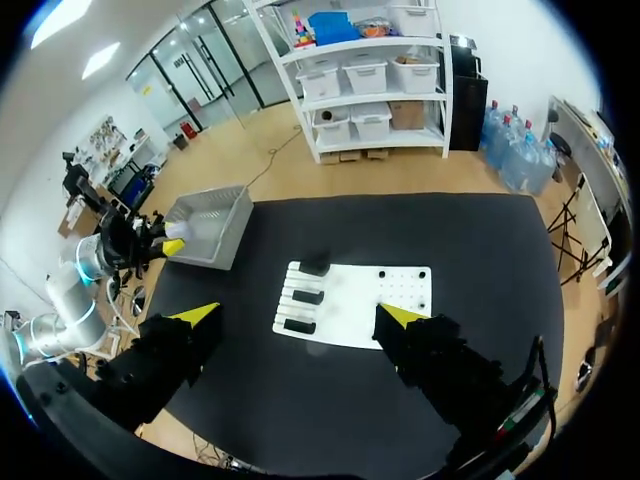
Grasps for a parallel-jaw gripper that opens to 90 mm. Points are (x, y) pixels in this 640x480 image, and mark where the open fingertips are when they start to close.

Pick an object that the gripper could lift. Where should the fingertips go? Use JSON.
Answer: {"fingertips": [[311, 288], [322, 257]]}

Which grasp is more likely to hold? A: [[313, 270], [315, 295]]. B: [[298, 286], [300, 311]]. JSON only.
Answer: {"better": "B", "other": "finger_hits_object"}

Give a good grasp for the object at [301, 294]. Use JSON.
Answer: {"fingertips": [[308, 309], [311, 289]]}

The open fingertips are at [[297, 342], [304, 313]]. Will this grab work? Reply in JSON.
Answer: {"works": true}

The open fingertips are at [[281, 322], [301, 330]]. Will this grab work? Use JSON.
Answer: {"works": false, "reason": "finger_hits_object"}

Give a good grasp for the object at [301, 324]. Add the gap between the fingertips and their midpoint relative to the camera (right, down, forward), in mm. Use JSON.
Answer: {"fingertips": [[299, 338], [303, 317]], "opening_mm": 42, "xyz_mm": [-10, 176, 368]}

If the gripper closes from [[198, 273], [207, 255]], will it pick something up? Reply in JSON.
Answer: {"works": true}

